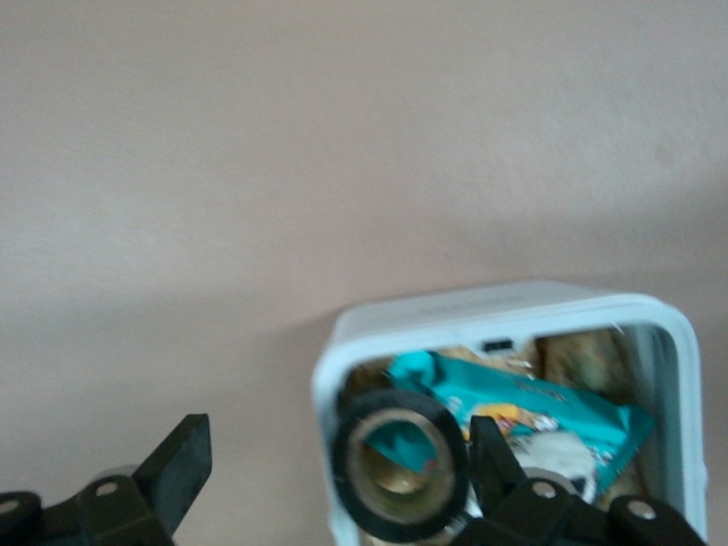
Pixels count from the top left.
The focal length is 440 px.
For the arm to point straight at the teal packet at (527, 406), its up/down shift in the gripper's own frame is 7 millimetres up.
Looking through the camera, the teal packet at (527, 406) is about 182 millimetres away.
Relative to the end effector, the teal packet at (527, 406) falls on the right.
